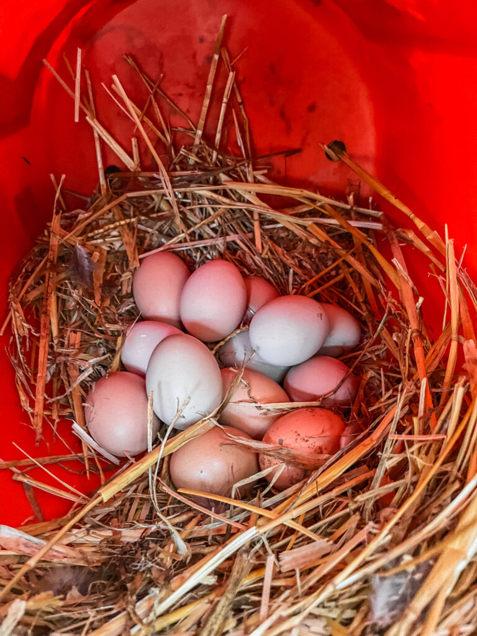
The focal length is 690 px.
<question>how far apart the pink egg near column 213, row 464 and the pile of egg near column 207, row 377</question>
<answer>5.3 centimeters</answer>
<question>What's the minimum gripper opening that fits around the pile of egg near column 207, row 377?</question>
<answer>16.8 centimeters</answer>
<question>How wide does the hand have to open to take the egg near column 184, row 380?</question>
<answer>4.7 centimeters</answer>
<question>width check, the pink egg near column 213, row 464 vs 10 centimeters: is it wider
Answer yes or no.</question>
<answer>no</answer>
